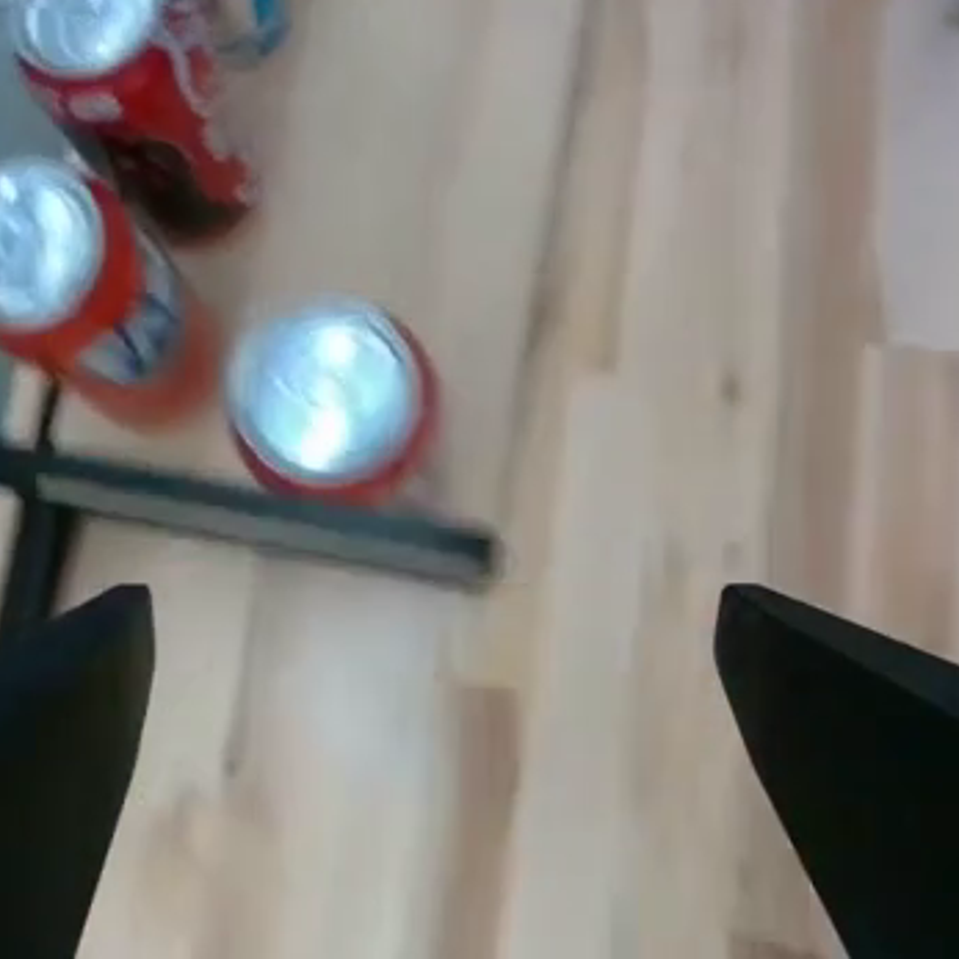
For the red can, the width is 2.5 in.
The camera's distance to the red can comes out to 10.3 in.
